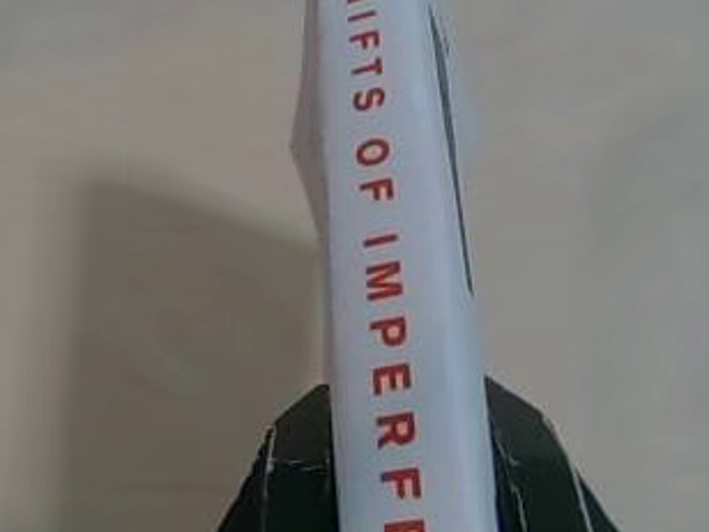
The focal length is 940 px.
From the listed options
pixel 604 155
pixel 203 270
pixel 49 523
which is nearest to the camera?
pixel 49 523

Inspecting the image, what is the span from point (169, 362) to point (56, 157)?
0.109 meters

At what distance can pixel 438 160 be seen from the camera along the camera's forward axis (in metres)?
0.091

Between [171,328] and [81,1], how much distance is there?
195mm

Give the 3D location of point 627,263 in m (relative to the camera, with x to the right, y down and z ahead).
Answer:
(0.111, -0.001, 0.390)

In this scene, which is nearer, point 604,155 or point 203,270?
point 203,270

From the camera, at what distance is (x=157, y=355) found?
1.063ft

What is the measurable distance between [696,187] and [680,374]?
0.349 feet

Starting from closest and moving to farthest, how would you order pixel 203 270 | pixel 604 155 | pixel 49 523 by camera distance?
1. pixel 49 523
2. pixel 203 270
3. pixel 604 155

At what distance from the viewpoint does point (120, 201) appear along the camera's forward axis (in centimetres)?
36.6

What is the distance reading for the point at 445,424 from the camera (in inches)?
2.93

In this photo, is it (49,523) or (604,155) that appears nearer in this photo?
(49,523)

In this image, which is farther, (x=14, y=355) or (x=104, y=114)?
(x=104, y=114)

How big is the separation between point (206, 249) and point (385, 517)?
0.294 m

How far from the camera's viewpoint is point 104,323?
0.329 meters

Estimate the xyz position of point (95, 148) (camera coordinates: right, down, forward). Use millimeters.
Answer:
(-107, -49, 382)

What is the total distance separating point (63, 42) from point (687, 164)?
0.288m

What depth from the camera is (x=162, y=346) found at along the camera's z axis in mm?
327

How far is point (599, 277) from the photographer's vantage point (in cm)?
38.3

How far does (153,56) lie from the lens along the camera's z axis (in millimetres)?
424

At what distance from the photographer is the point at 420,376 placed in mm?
77

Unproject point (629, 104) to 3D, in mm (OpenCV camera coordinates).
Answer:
(131, -77, 458)
